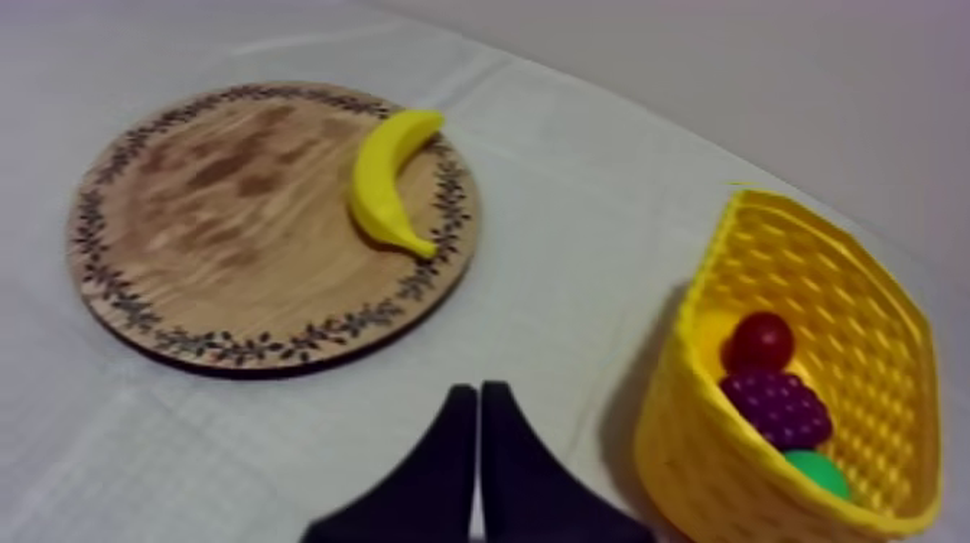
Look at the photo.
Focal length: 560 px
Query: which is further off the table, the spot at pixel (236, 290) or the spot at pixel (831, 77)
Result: the spot at pixel (831, 77)
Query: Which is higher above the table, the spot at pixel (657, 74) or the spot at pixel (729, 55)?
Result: the spot at pixel (729, 55)
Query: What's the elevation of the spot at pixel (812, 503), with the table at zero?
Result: roughly 3.7 inches
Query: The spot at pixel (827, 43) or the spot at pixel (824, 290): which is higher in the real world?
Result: the spot at pixel (827, 43)
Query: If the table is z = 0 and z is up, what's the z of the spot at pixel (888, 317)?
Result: roughly 3.0 inches
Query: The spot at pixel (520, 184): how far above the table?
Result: roughly 0.0 inches
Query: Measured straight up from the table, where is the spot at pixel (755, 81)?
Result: roughly 3.4 inches
